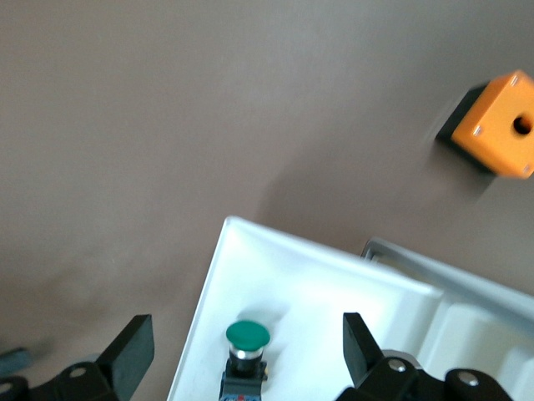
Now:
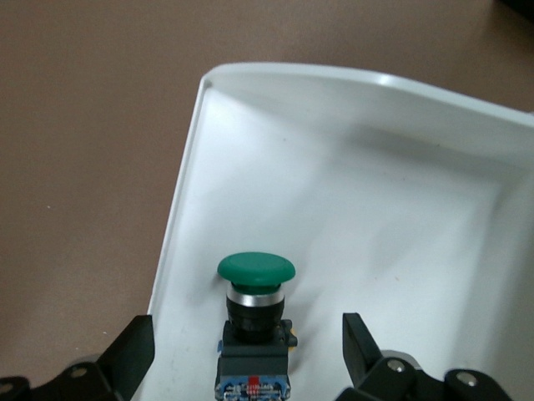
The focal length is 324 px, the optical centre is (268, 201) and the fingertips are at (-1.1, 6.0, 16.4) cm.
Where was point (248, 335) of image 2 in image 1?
[239, 373]
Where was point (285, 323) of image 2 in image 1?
[262, 364]
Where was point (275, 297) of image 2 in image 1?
[257, 353]
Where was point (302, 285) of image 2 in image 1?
[274, 342]
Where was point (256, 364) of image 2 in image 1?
[243, 388]
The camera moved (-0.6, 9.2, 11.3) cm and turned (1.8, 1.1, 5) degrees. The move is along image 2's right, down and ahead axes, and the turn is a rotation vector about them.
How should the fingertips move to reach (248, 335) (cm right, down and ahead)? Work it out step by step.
Match in image 1: (239, 373)
Lens distortion: small
Without the rotation = (239, 373) rotated by (-1.8, -1.1, -5) degrees = (248, 389)
Shift in y = 389 - 335 = 54 px
Pixels from centre = 389 - 201 = 188 px
Depth = (focal length * move down - pixels from centre * move ahead) / shift = (324 * 9.2 - 188 * 11.3) / 54 = (2980.8 - 2124.4) / 54 = 856.4 / 54 = 15.9 cm
Right of the camera = (x - centre x) * depth / focal length = (248 - 268) * 15.9 / 324 = -1.0 cm
Down from the camera = (y - centre y) * depth / focal length = (335 - 201) * 15.9 / 324 = 6.6 cm
From the fingertips = (right, down, depth) - fingertips = (-1.0, 6.6, 15.9) - (-1.1, 6.0, 16.4) = (0.1, 0.6, -0.5) cm
Between the fingers? yes
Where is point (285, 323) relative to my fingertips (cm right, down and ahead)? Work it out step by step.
Match in image 1: (262, 364)
Lens distortion: small
Without the rotation = (262, 364) rotated by (-1.8, -1.1, -5) degrees = (271, 377)
Shift in y = 377 - 323 = 54 px
Pixels from centre = 377 - 201 = 176 px
Depth = (focal length * move down - pixels from centre * move ahead) / shift = (324 * 9.2 - 176 * 11.3) / 54 = (2980.8 - 1988.8) / 54 = 992 / 54 = 18.4 cm
Right of the camera = (x - centre x) * depth / focal length = (285 - 268) * 18.4 / 324 = 1.0 cm
Down from the camera = (y - centre y) * depth / focal length = (323 - 201) * 18.4 / 324 = 6.9 cm
From the fingertips = (right, down, depth) - fingertips = (1.0, 6.9, 18.4) - (-1.1, 6.0, 16.4) = (2.1, 0.9, 2.0) cm
Between the fingers? no
